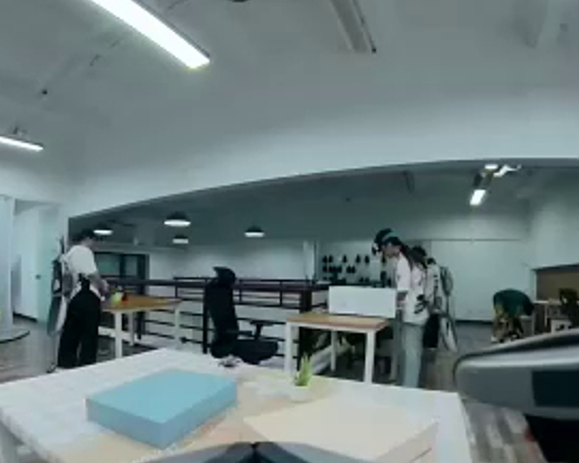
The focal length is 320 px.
[request] Of the two, point (362, 18) and point (26, 135), which one is farther back?
[reply] Point (26, 135).
[request] Depth difference? point (336, 22) vs. point (379, 402).
[reply] 2.2m.
[request] How far would I have to move to get from point (336, 22) to point (379, 402) in a straight line?
[reply] 3.3m.
[request] When you look at this photo, can you tell me which of the two, point (325, 124) or point (189, 308), is positioned farther away from the camera that took it?
[reply] Point (189, 308).
[request] What depth does the camera see point (218, 30) at?
[reply] 3.1m.
